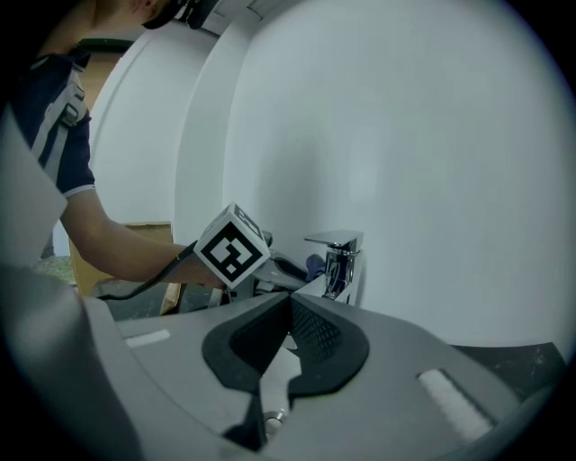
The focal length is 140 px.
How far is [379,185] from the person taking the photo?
195mm

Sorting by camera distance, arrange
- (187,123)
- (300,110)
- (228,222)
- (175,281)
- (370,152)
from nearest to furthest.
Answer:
1. (228,222)
2. (175,281)
3. (370,152)
4. (300,110)
5. (187,123)

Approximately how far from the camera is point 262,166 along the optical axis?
0.378 metres

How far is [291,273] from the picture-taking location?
0.245 metres

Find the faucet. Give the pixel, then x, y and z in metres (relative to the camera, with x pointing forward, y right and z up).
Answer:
(335, 261), at (0.168, 0.060, -0.043)

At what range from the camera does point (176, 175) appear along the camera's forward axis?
1.346 feet

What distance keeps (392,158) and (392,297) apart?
23.1cm

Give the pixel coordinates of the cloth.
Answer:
[314, 266]

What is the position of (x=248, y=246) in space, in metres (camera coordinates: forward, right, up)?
(0.140, -0.042, -0.019)

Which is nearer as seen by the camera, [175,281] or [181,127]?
[175,281]

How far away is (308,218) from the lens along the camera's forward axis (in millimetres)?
290

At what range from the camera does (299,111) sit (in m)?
0.283

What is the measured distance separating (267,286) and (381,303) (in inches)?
7.97

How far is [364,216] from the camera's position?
215 millimetres

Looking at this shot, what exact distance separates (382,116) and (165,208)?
3.126ft

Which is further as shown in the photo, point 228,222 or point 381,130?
point 381,130

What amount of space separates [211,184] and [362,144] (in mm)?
554

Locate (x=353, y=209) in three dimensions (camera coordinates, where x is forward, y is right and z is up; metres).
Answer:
(0.227, 0.114, 0.033)

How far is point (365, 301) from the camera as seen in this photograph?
21.5cm
